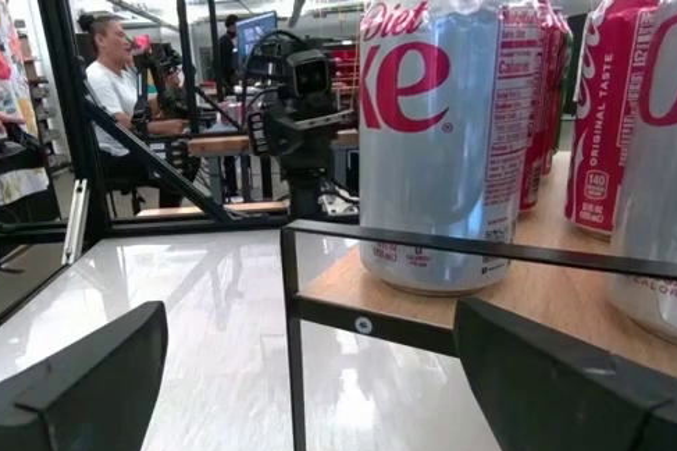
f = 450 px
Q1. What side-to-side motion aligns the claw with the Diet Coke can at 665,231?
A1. Right 11.5cm

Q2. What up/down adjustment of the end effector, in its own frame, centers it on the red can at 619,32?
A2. Up 7.9cm

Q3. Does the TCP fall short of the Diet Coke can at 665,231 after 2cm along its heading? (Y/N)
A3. Y

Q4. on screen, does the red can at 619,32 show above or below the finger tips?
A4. Above

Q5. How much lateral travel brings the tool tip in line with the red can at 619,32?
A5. Right 14.9cm

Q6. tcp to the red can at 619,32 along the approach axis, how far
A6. 13.3cm

